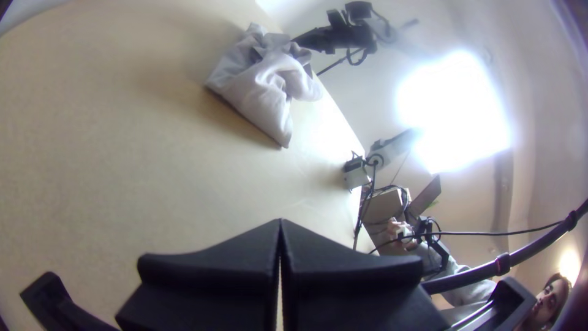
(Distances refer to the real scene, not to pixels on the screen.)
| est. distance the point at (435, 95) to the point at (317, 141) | 1186 mm |
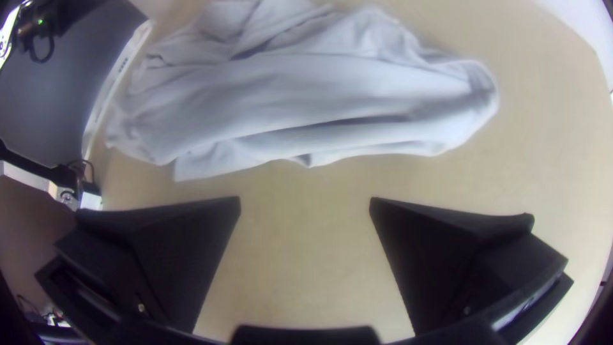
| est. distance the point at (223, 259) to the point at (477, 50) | 353 mm |
